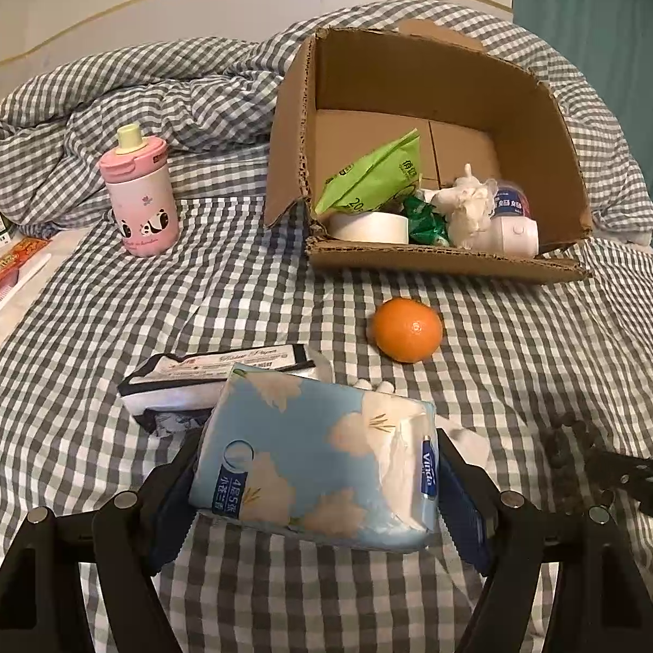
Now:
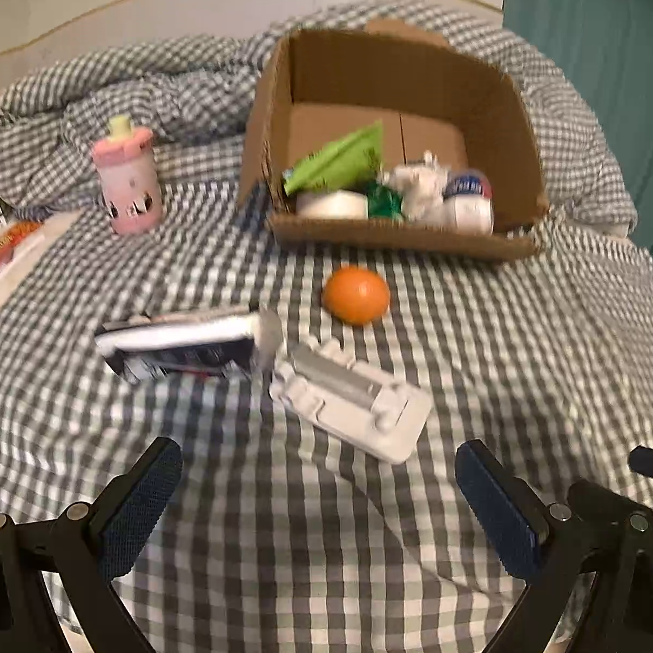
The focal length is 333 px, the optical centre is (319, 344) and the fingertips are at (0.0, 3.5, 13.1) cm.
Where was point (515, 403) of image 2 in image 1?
[564, 440]
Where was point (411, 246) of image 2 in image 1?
[453, 270]
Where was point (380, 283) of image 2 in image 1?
[429, 314]
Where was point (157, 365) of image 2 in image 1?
[193, 418]
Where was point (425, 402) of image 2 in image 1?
[483, 447]
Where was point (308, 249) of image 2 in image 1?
[344, 274]
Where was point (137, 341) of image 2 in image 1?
[173, 400]
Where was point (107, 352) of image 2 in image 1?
[136, 412]
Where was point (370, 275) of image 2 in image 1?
[417, 306]
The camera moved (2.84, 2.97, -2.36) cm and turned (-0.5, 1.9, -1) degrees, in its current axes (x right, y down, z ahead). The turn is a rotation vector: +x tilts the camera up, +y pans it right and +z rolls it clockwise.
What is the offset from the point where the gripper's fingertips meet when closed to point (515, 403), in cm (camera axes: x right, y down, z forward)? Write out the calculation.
Match in image 1: (564, 440)
Lens distortion: too large to triangulate
Depth by eye: about 24.2 cm
Right of the camera: about 16.5 cm
Down from the camera: about 5.0 cm
From the fingertips = (right, down, depth) - fingertips = (16.5, 5.0, 24.2) - (0.0, 3.5, 13.1) = (16.5, 1.5, 11.1) cm
Between the fingers? no
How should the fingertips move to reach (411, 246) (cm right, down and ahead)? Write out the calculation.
Match in image 1: (453, 270)
Lens distortion: too large to triangulate
Depth by eye: about 31.9 cm
Right of the camera: about 9.4 cm
Down from the camera: about -10.0 cm
From the fingertips = (right, down, depth) - fingertips = (9.4, -10.0, 31.9) - (0.0, 3.5, 13.1) = (9.4, -13.5, 18.8) cm
Between the fingers? no
